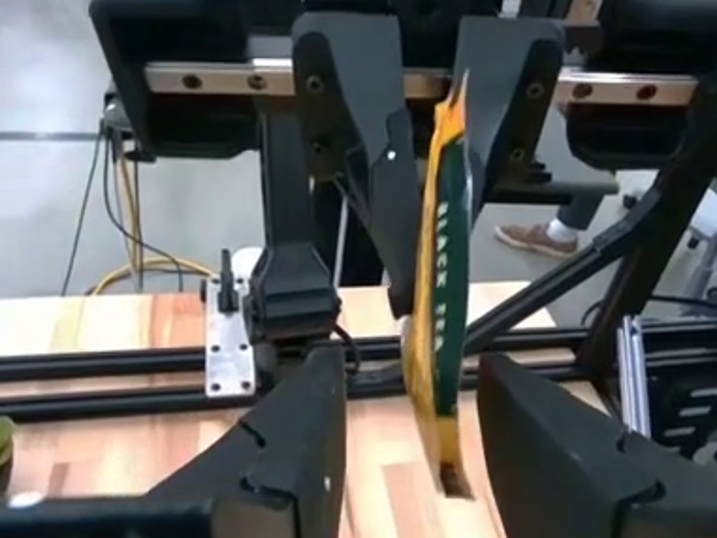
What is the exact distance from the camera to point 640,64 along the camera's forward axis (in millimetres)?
186

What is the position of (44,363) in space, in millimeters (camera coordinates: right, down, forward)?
(-325, 98, 631)

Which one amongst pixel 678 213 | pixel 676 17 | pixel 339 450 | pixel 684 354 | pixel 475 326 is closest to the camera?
pixel 339 450

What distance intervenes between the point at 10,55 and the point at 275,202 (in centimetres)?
334.1

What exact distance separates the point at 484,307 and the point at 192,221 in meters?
1.684

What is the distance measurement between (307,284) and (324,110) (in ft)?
1.288

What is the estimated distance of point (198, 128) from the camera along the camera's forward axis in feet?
0.679

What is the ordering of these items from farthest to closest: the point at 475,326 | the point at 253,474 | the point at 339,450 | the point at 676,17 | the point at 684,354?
1. the point at 684,354
2. the point at 475,326
3. the point at 676,17
4. the point at 339,450
5. the point at 253,474

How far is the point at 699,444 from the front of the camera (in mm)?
840

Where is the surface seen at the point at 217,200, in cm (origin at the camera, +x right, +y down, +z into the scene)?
(-55.3, -26.9, 240.0)

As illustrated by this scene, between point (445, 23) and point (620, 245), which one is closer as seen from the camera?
point (445, 23)

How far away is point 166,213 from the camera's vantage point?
2299mm

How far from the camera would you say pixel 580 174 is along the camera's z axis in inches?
37.66

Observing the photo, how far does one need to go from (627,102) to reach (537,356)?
22.90 inches

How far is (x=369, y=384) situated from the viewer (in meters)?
0.661

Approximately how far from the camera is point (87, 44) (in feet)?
11.277

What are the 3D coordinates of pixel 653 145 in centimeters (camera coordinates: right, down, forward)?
(10.2, -4.2, 20.8)

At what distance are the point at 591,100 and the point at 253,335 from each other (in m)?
0.442

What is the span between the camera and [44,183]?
235.8cm

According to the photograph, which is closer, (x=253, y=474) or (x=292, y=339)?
(x=253, y=474)

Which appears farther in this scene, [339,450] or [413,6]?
[413,6]

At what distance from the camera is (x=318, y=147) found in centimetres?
18.9
